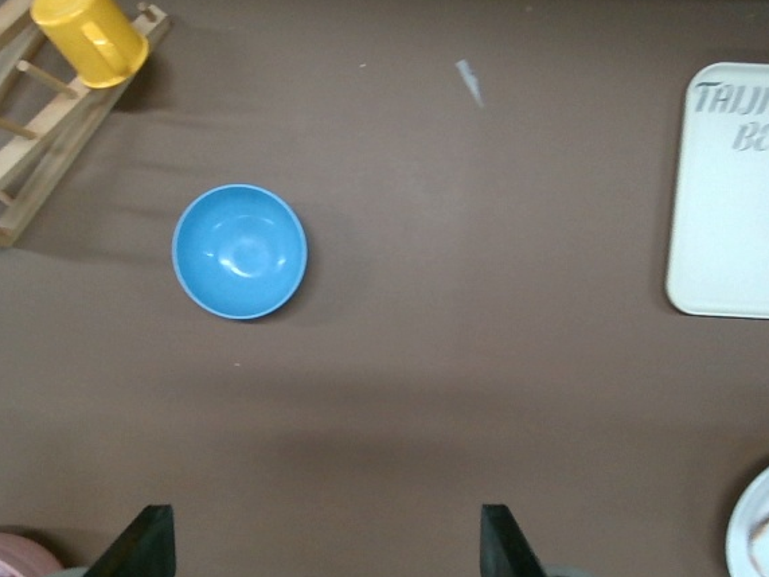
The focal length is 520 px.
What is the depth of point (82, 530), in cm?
60.2
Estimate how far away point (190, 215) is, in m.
0.52
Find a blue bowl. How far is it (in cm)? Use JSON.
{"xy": [239, 240], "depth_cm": 55.6}
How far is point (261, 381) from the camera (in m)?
0.58
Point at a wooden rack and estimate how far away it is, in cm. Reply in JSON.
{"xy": [42, 148], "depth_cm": 50.8}
